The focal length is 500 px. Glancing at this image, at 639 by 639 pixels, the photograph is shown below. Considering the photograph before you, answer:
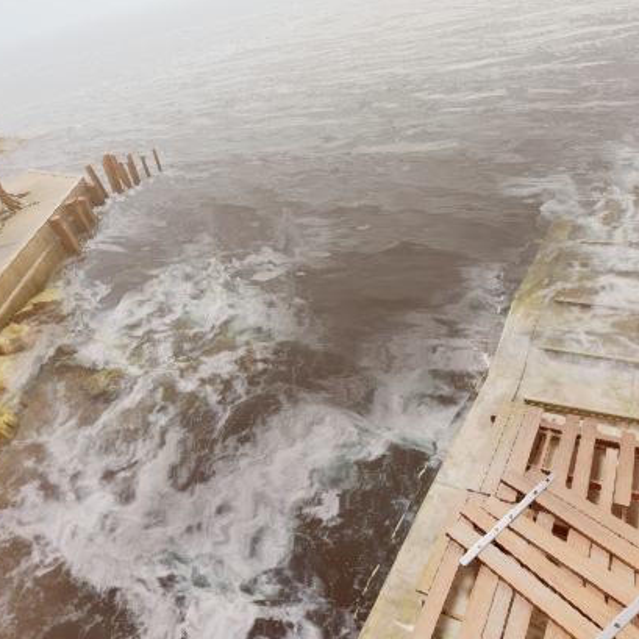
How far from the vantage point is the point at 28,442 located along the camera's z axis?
1108 centimetres

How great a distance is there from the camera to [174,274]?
1819 centimetres

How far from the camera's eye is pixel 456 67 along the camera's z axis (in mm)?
33543

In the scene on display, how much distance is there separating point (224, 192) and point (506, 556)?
21365 mm

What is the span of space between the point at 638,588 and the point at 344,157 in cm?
2195

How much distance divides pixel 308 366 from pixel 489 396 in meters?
4.65

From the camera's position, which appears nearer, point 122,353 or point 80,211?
point 122,353

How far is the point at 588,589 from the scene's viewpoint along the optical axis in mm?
5314

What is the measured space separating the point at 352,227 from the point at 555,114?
11899 mm

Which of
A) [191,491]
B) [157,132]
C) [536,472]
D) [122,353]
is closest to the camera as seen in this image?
[536,472]

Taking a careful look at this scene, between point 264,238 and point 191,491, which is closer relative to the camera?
point 191,491

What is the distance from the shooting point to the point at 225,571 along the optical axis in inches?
320

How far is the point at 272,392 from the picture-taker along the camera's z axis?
11.5 m

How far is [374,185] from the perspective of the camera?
2069cm

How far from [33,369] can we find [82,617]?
818cm

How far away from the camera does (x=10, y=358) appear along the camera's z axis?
1376 cm

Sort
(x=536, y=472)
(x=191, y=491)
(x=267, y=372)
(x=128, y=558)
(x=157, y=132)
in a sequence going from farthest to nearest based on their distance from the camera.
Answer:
1. (x=157, y=132)
2. (x=267, y=372)
3. (x=191, y=491)
4. (x=128, y=558)
5. (x=536, y=472)

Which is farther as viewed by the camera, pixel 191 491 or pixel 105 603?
pixel 191 491

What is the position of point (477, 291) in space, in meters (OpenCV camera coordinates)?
(4.20, -0.73, 13.25)

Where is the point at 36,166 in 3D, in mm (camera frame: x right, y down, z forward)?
(-21066, -11346, 38147)

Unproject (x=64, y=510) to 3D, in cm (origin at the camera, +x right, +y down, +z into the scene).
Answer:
(-492, 370, 961)

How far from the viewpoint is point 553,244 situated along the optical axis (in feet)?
41.9

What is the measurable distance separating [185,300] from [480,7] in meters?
52.0
